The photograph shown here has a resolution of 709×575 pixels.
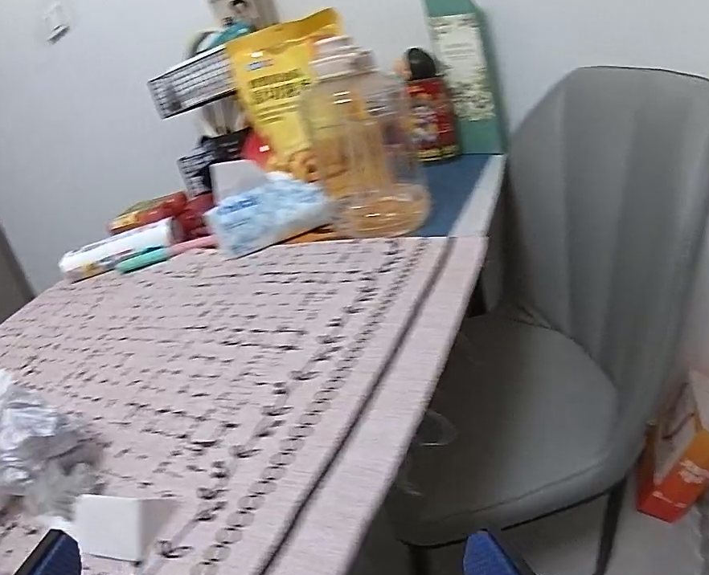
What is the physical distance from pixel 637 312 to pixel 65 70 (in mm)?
1481

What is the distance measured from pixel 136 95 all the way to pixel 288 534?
4.097 ft

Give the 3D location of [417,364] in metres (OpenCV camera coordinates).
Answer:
(0.043, 0.051, 0.331)

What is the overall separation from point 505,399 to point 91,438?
578 mm

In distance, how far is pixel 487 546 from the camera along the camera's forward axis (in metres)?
0.097

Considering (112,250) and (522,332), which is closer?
(112,250)

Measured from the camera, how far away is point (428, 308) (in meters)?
0.394

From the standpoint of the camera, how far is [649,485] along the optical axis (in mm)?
884

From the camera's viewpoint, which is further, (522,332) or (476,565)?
(522,332)

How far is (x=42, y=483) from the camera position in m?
0.249

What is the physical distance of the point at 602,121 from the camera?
673mm

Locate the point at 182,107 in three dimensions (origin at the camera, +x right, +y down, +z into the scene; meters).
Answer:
(-0.337, -0.392, 0.947)

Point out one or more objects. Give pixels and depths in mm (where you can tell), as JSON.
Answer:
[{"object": "shiny yellow bag", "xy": [278, 79], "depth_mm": 693}, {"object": "chair", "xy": [575, 290], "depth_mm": 790}, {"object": "clear plastic jar", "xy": [366, 161]}]

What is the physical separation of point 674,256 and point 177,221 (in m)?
0.666

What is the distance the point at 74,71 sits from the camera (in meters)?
1.164

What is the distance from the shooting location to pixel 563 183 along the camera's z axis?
76.3 cm

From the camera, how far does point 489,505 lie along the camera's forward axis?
1.794 ft

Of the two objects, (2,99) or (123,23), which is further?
(2,99)
